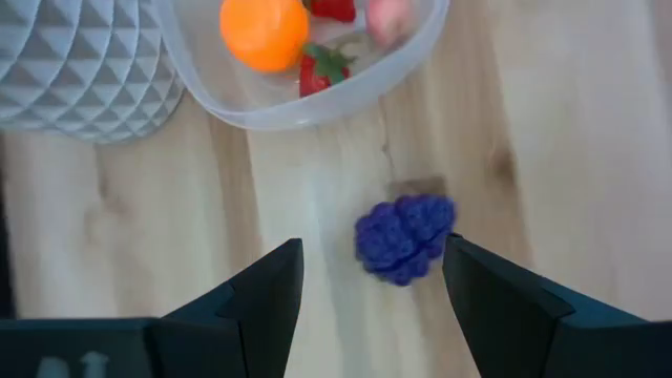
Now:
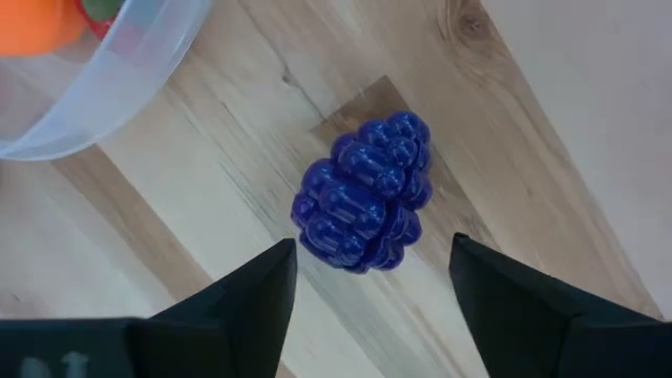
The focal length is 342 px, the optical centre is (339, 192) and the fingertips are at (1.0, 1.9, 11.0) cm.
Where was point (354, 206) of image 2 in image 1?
[398, 235]
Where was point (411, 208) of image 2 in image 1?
[428, 255]
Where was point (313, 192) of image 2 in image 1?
[376, 218]
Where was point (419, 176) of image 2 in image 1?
[442, 238]
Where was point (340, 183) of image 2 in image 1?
[396, 219]
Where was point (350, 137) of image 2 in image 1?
[409, 197]
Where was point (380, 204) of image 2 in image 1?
[414, 242]
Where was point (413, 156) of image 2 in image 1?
[443, 224]
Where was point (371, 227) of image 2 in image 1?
[403, 251]
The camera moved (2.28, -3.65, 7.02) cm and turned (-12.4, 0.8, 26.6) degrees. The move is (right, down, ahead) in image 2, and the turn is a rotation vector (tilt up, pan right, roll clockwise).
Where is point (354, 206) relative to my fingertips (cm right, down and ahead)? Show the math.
In image 1: (398, 235)
Lens distortion: small
Corrected for the turn = (398, 235) rotated by (12.4, -0.8, -26.6) degrees = (390, 133)
Disparity in y = 133 - 206 = -73 px
Pixels from centre = 133 - 192 = -59 px
Depth = (focal length × move down - pixels from centre × move ahead) / disparity = (342 × (-3.65) - (-59) × 7.02) / (-73) = (-1248.3 - (-414.18)) / (-73) = -834.12 / (-73) = 11.4 cm
Right of the camera = (x - centre x) × depth / focal length = (354 - 339) × 11.4 / 342 = 0.5 cm
Down from the camera = (y - centre y) × depth / focal length = (206 - 192) × 11.4 / 342 = 0.5 cm
Offset = (right, down, depth) - fingertips = (0.5, 0.5, 11.4) - (1.0, 1.9, 11.0) = (-0.5, -1.4, 0.4) cm
Would the fingertips close on that exact spot? maybe
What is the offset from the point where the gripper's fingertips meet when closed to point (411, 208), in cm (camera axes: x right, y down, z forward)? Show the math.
In image 1: (428, 255)
Lens distortion: small
Corrected for the turn = (428, 255) rotated by (12.4, -0.8, -26.6) degrees = (425, 138)
Disparity in y = 138 - 208 = -70 px
Pixels from centre = 138 - 192 = -54 px
Depth = (focal length × move down - pixels from centre × move ahead) / disparity = (342 × (-3.65) - (-54) × 7.02) / (-70) = (-1248.3 - (-379.08)) / (-70) = -869.22 / (-70) = 12.4 cm
Right of the camera = (x - centre x) × depth / focal length = (411 - 339) × 12.4 / 342 = 2.6 cm
Down from the camera = (y - centre y) × depth / focal length = (208 - 192) × 12.4 / 342 = 0.6 cm
Offset = (right, down, depth) - fingertips = (2.6, 0.6, 12.4) - (1.0, 1.9, 11.0) = (1.6, -1.3, 1.4) cm
Would the fingertips close on that exact spot? no
